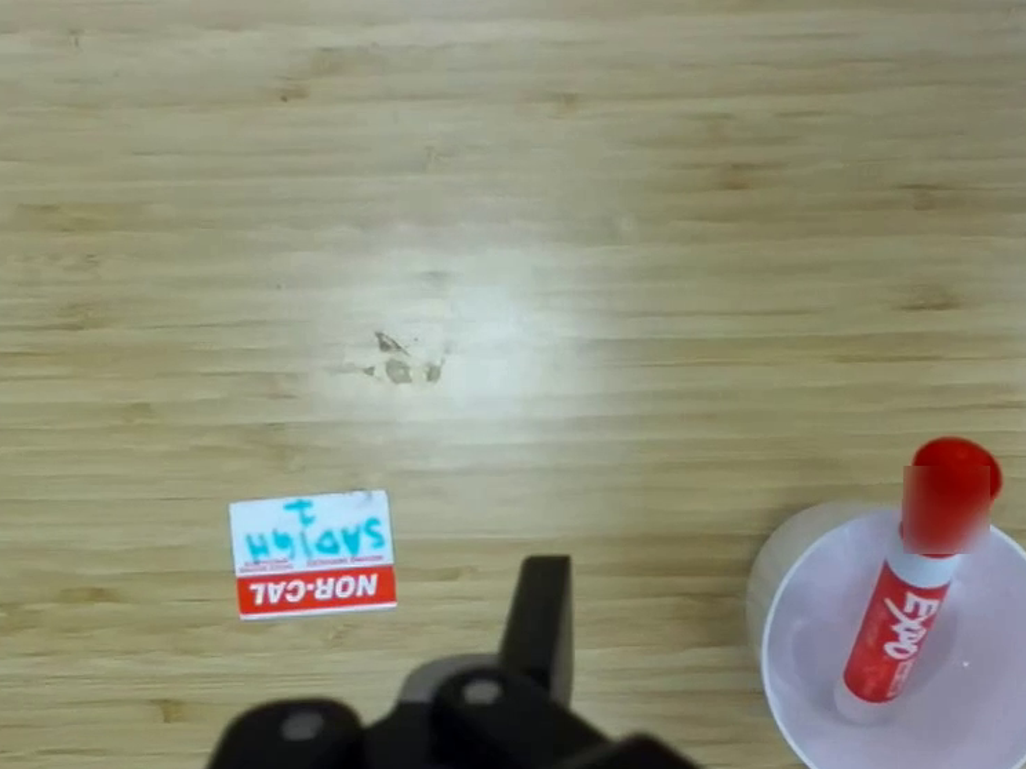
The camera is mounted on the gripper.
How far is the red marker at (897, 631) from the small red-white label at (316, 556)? Roughly 187 millimetres.
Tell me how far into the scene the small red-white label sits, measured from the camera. Roughly 327 millimetres.
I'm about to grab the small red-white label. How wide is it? Roughly 51 millimetres.
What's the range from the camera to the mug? Roughly 258 millimetres.
